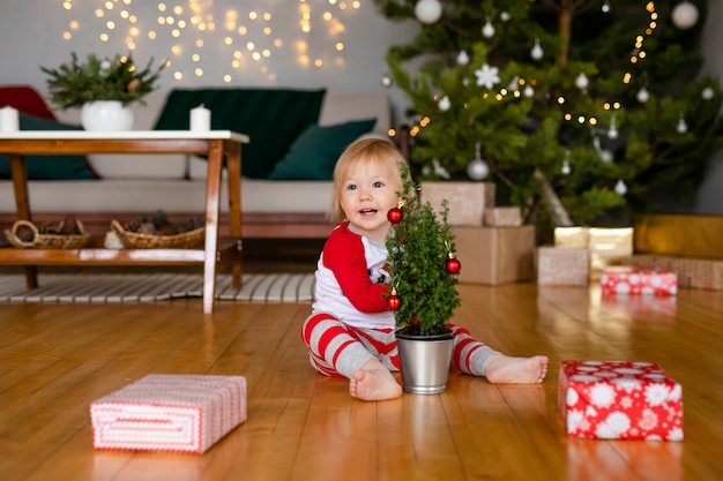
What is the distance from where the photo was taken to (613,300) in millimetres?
3135

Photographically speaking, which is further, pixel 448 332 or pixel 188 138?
pixel 188 138

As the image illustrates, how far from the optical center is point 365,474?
1.22 m

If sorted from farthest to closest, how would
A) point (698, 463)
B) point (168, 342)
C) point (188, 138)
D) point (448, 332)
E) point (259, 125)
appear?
point (259, 125)
point (188, 138)
point (168, 342)
point (448, 332)
point (698, 463)

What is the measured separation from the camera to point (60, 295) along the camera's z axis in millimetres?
3098

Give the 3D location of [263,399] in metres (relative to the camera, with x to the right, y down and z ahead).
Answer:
(-0.18, 0.29, 1.65)

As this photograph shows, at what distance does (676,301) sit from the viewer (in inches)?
124

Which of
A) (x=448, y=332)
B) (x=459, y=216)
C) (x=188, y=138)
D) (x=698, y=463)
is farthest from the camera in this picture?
(x=459, y=216)

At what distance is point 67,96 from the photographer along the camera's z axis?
9.75 feet

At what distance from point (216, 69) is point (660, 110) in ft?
7.55

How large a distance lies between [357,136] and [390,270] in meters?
2.53

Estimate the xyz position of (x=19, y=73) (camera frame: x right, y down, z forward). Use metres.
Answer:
(-1.84, -0.90, 4.93)

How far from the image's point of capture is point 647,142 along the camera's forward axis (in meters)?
4.15

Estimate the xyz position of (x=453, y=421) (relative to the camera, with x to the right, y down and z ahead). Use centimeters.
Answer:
(15, 30, 149)

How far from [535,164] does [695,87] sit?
2.83 feet

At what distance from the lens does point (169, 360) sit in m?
2.02

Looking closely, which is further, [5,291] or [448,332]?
[5,291]

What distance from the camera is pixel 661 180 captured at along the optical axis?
431 centimetres

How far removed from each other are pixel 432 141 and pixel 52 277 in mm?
1667

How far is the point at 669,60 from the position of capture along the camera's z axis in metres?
4.18

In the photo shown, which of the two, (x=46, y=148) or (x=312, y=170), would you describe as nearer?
(x=46, y=148)

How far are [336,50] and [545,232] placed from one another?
1.59m

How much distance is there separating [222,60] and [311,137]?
3.50 ft
